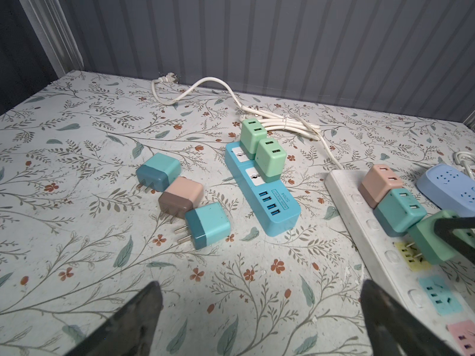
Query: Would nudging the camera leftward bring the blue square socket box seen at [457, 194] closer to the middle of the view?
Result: no
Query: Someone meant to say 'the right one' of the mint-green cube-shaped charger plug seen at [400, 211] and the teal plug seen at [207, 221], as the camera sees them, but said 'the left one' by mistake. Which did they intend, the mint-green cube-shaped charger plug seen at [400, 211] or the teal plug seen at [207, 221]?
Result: the mint-green cube-shaped charger plug
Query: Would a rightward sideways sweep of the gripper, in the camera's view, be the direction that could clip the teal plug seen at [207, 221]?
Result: no
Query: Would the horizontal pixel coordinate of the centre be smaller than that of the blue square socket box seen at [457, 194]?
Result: yes
